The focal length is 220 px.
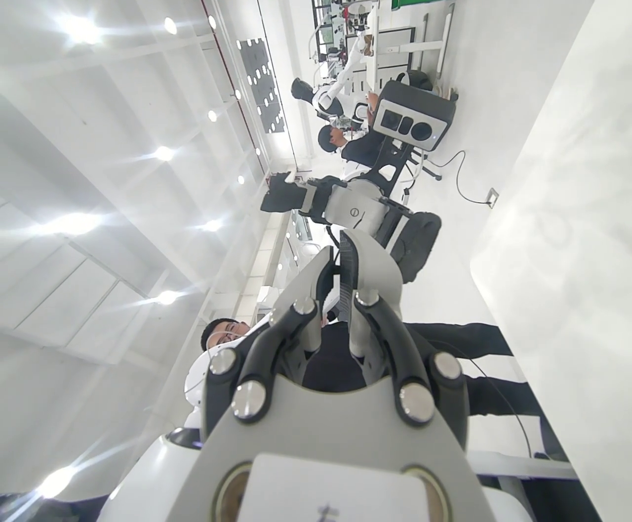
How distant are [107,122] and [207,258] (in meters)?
2.656

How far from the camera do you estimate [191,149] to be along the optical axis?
4416 millimetres

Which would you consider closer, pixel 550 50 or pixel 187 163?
pixel 550 50

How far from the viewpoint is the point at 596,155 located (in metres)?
0.229

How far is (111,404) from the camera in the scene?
3241 mm

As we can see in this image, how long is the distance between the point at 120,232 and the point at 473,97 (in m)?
4.797

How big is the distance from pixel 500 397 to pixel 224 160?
19.909ft

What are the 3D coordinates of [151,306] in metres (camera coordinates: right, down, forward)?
(-3.123, 1.063, 3.739)

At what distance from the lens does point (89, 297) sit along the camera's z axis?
3089 mm

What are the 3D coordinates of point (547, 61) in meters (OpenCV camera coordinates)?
(0.948, -0.812, 0.975)

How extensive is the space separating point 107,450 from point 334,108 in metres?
5.595

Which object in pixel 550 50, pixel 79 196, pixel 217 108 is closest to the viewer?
pixel 550 50

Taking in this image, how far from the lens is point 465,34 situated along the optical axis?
5.250 ft

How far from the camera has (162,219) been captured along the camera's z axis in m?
3.920

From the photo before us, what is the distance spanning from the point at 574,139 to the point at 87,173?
472.2cm

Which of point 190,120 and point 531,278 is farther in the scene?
point 190,120

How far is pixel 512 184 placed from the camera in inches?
13.69

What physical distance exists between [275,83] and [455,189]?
5.932 metres

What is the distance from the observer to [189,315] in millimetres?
4358

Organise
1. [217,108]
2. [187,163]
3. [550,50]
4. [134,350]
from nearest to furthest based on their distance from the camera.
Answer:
1. [550,50]
2. [134,350]
3. [187,163]
4. [217,108]

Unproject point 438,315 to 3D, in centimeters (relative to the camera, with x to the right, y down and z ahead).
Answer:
(115.9, 79.7, 246.1)

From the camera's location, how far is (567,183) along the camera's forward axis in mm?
262

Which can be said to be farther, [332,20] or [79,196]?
[332,20]
